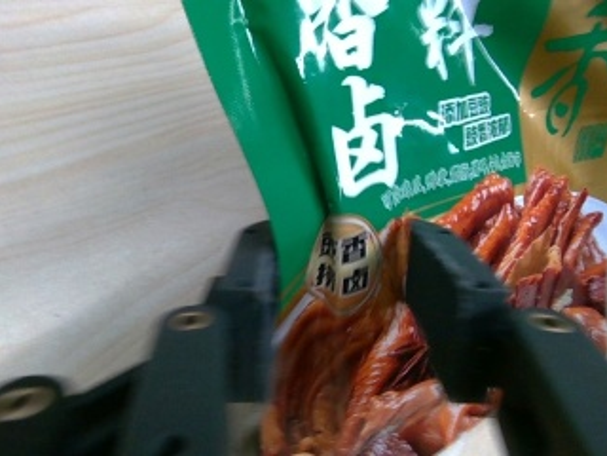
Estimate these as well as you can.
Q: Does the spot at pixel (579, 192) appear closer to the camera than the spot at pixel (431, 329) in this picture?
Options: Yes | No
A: No
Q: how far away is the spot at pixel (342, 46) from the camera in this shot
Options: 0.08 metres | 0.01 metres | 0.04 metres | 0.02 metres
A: 0.08 metres
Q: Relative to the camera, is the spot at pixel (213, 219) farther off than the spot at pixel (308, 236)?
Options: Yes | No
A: Yes
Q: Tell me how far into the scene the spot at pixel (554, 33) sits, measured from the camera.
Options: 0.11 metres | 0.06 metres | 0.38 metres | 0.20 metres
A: 0.11 metres
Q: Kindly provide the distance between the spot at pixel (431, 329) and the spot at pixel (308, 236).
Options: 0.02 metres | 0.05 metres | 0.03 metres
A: 0.03 metres
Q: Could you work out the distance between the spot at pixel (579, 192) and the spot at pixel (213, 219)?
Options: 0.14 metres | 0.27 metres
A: 0.14 metres
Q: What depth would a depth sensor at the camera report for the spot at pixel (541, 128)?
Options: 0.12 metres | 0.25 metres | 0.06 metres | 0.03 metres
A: 0.12 metres
